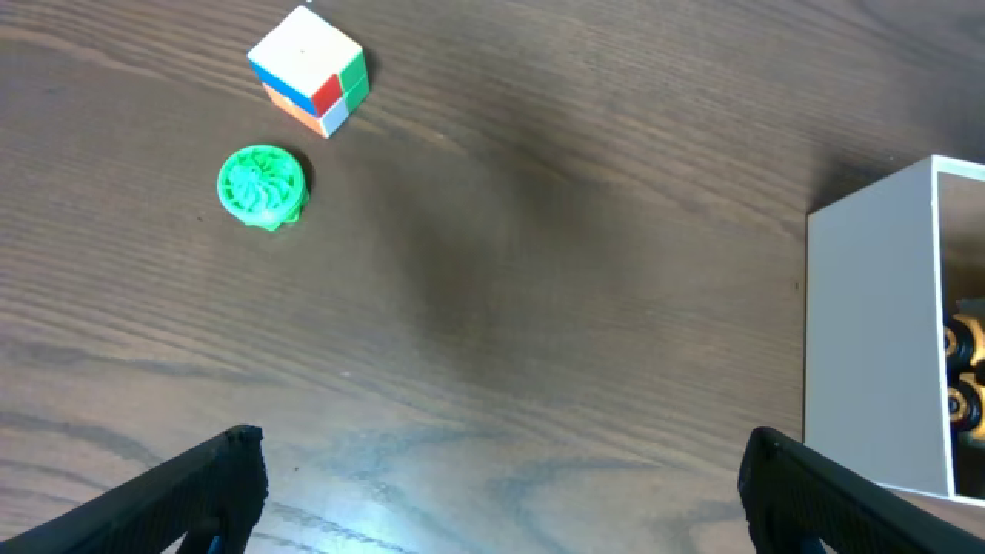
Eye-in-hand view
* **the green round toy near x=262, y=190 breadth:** 5.3 cm
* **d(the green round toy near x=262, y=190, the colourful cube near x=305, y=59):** 8.5 cm
